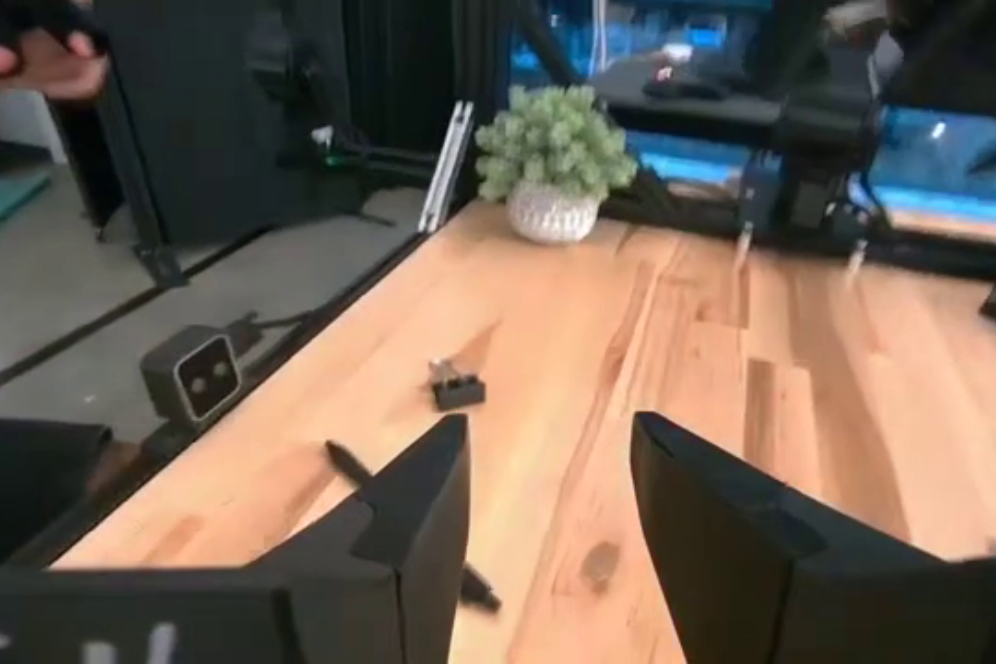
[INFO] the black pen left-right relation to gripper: left
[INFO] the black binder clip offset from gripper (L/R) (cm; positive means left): +3.7
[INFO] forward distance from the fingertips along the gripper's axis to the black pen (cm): 12.0
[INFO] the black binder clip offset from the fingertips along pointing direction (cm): 25.6
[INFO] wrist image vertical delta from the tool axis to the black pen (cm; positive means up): -15.7
